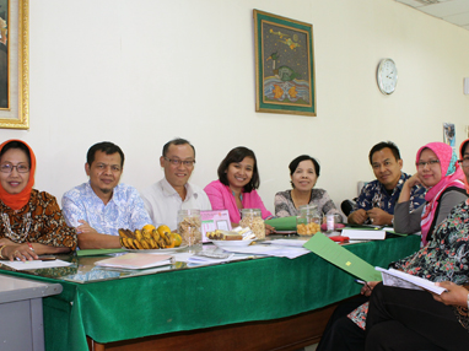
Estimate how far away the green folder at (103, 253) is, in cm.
225.7
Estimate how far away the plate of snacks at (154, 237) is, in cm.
231.6
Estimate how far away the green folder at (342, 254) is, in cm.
214.8
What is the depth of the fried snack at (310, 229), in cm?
282.0
